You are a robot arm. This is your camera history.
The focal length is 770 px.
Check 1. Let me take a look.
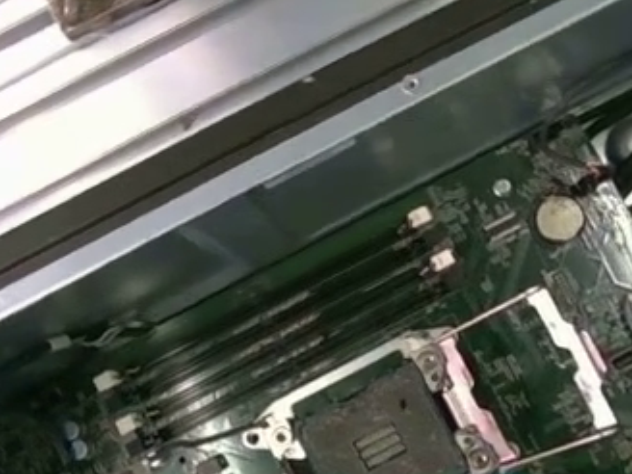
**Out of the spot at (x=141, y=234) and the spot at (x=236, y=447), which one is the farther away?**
spot at (x=236, y=447)

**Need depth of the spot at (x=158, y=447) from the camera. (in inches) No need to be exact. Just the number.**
13

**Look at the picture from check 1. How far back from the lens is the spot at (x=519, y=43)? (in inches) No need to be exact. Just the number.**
7

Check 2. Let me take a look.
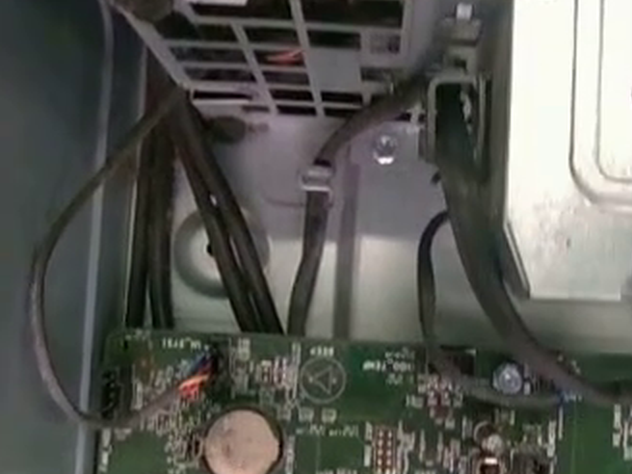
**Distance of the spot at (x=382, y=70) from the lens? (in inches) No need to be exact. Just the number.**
7

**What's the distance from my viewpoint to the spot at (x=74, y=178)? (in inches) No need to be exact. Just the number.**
8

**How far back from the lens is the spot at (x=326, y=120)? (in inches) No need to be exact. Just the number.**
9

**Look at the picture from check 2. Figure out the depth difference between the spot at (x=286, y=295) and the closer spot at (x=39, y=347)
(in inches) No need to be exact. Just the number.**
2

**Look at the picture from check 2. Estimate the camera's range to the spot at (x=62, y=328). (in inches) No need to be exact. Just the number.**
7

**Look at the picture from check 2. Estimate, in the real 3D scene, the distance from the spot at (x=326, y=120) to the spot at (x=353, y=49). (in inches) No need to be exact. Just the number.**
2

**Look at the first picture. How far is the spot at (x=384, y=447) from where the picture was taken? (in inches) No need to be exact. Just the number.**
12

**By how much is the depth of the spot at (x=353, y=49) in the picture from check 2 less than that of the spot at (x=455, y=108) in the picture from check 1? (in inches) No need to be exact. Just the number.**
3

